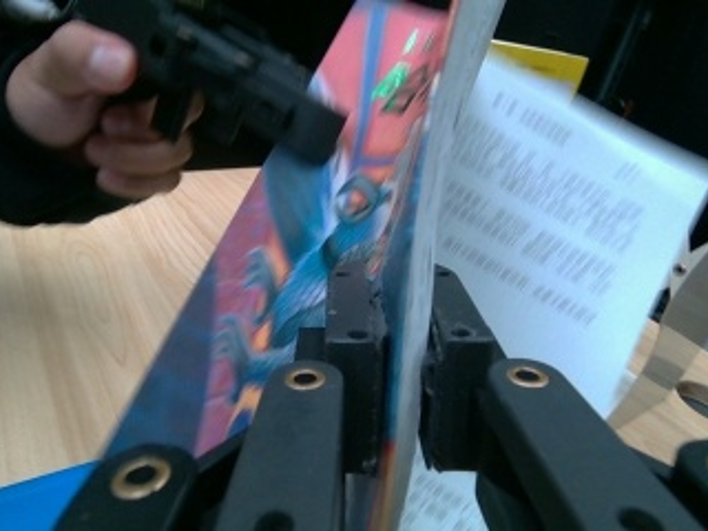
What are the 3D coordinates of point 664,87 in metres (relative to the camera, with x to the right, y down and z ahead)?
(1.034, -0.593, 1.598)

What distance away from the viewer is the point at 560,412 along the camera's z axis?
2.42 inches

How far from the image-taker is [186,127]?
21.9 cm

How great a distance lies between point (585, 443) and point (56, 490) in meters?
0.231

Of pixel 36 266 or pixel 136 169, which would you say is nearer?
pixel 136 169

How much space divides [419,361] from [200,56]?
161mm

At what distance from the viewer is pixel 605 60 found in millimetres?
1700

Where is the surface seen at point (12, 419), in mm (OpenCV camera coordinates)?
(-188, 85, 261)

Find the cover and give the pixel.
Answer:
(288,266)

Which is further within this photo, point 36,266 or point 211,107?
point 36,266

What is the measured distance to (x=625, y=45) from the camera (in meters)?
1.656

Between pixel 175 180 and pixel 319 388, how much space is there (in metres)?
0.212

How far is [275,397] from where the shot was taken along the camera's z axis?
0.064m

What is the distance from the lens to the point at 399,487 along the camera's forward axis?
0.077 m

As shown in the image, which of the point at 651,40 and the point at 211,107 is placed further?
the point at 651,40

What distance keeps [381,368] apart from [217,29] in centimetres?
19.2

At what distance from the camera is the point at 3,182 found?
0.232 meters

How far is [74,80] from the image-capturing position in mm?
193
